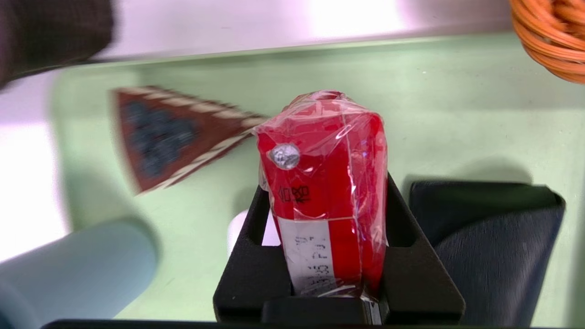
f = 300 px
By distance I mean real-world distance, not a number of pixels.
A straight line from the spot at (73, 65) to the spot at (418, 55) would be 25.4 cm long.
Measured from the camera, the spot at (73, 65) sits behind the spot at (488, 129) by 5.5 cm.
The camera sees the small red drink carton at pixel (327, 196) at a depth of 6.2 cm.
